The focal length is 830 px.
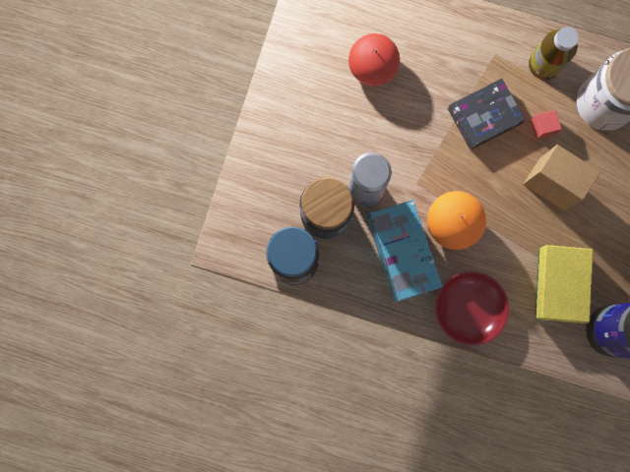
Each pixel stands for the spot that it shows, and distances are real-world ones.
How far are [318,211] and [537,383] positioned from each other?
1.122 meters

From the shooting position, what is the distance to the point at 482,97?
1.236 meters

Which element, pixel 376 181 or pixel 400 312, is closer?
pixel 376 181

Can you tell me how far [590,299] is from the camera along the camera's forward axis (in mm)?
1189

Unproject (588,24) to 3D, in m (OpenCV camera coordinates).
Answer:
(0.705, -0.547, 2.153)

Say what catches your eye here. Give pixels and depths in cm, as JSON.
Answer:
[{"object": "box", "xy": [561, 178], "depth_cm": 115.4}, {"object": "bottle", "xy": [553, 53], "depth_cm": 117.9}]

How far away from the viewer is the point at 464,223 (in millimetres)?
1163

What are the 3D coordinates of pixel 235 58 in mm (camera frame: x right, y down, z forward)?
(-203, -456, 2142)

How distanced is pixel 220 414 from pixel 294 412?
18.2cm

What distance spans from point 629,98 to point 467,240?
0.946ft

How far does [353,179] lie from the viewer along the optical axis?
1.118 meters

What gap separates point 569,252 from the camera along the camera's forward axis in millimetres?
1197

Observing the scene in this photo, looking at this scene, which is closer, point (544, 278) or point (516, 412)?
point (544, 278)

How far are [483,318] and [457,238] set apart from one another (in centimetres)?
13.6

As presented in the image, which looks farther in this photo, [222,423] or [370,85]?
[222,423]

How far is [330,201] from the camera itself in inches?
44.97

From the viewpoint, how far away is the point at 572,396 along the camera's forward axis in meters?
2.038

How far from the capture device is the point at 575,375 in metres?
1.214
